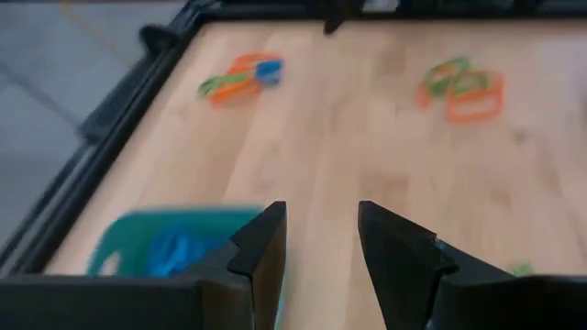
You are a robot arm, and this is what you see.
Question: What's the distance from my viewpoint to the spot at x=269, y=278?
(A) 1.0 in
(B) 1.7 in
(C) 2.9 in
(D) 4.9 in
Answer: (C)

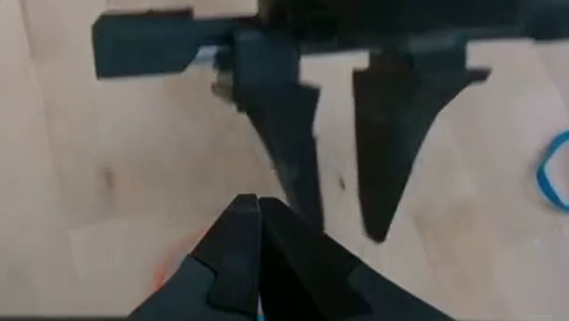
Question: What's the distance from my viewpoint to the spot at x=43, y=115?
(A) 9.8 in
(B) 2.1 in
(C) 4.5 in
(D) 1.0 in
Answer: (A)

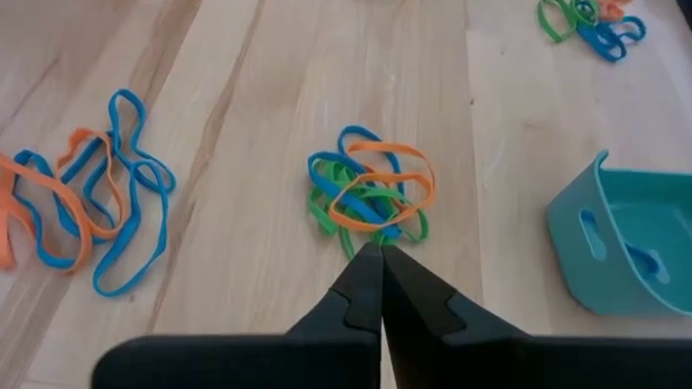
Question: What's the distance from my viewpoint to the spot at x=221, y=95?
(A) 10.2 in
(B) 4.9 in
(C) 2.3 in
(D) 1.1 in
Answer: (A)

